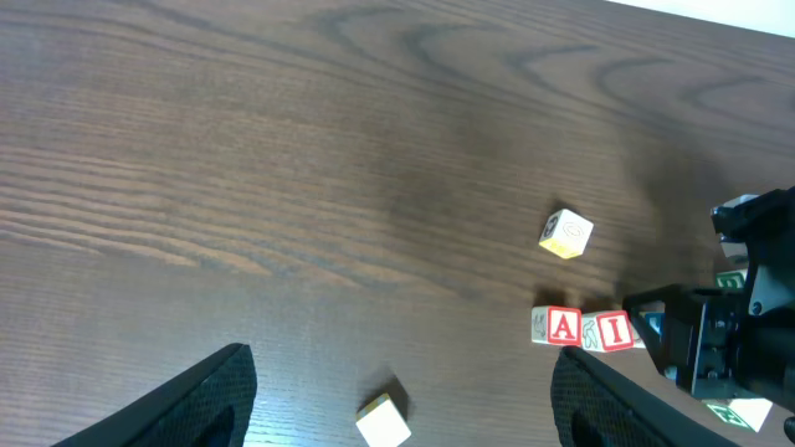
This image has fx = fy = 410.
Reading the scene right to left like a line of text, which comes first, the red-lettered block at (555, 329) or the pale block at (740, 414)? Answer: the pale block
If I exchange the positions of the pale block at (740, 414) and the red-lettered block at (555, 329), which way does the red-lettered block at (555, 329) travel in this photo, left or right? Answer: right
